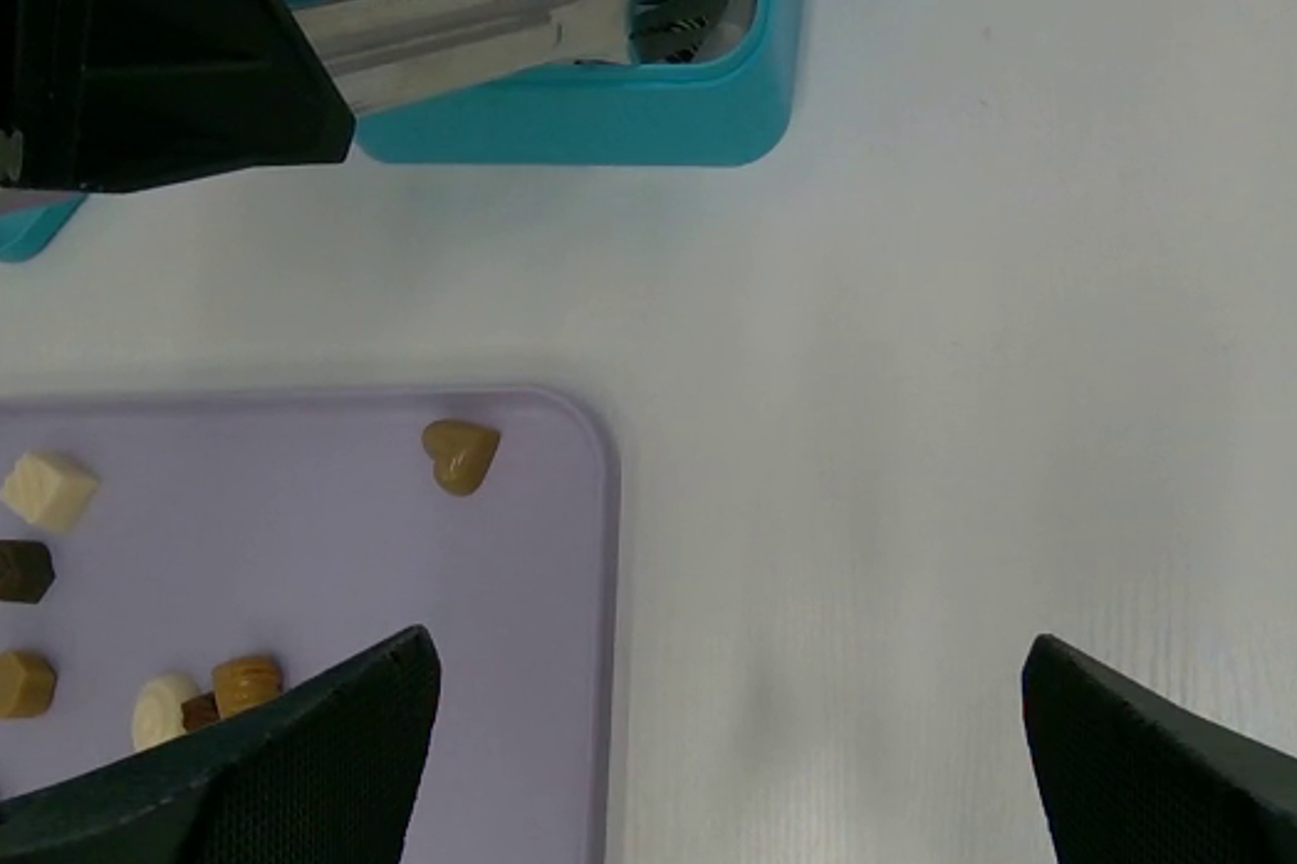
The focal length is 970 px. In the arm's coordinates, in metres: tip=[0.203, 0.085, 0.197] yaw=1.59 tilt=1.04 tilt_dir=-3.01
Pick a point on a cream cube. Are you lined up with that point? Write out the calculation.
Cream cube: at (50, 488)
Going straight down, the gripper lands at: (842, 675)
Gap right in the picture ~ -0.309 m
Gap up in the picture ~ 0.071 m
Picture right, in the arm's axes = (cos(yaw), sin(yaw)) = (cos(1.59), sin(1.59)) = (-0.019, 1.000)
Picture up, in the arm's axes = (-sin(yaw), cos(yaw)) = (-1.000, -0.019)
Move = gap right * picture right + gap up * picture up = -0.309 * (-0.019, 1.000) + 0.071 * (-1.000, -0.019) = (-0.065, -0.310) m
Target = tip + move = (0.203, 0.085) + (-0.065, -0.310) = (0.138, -0.225) m
Length of the move = sqrt((-0.065)**2 + (-0.310)**2) = 0.317 m
Lined up (within 0.02 m)? 0.317 >= 0.02, so no
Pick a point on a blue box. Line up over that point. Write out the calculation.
Blue box: at (716, 112)
Going straight down, the gripper lands at: (842, 675)
Gap right in the picture ~ -0.037 m
Gap up in the picture ~ 0.190 m
Picture right, in the arm's axes = (cos(yaw), sin(yaw)) = (cos(1.59), sin(1.59)) = (-0.019, 1.000)
Picture up, in the arm's axes = (-sin(yaw), cos(yaw)) = (-1.000, -0.019)
Move = gap right * picture right + gap up * picture up = -0.037 * (-0.019, 1.000) + 0.190 * (-1.000, -0.019) = (-0.189, -0.041) m
Target = tip + move = (0.203, 0.085) + (-0.189, -0.041) = (0.014, 0.044) m
Length of the move = sqrt((-0.189)**2 + (-0.041)**2) = 0.193 m
Lined up to begin with (within 0.02 m)? 0.193 >= 0.02, so no
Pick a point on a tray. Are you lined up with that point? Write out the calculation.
Tray: at (280, 526)
Going straight down, the gripper lands at: (842, 675)
Gap right in the picture ~ -0.217 m
Gap up in the picture ~ 0.056 m
Picture right, in the arm's axes = (cos(yaw), sin(yaw)) = (cos(1.59), sin(1.59)) = (-0.019, 1.000)
Picture up, in the arm's axes = (-sin(yaw), cos(yaw)) = (-1.000, -0.019)
Move = gap right * picture right + gap up * picture up = -0.217 * (-0.019, 1.000) + 0.056 * (-1.000, -0.019) = (-0.052, -0.218) m
Target = tip + move = (0.203, 0.085) + (-0.052, -0.218) = (0.151, -0.133) m
Length of the move = sqrt((-0.052)**2 + (-0.218)**2) = 0.224 m
Lined up (within 0.02 m)? 0.224 >= 0.02, so no
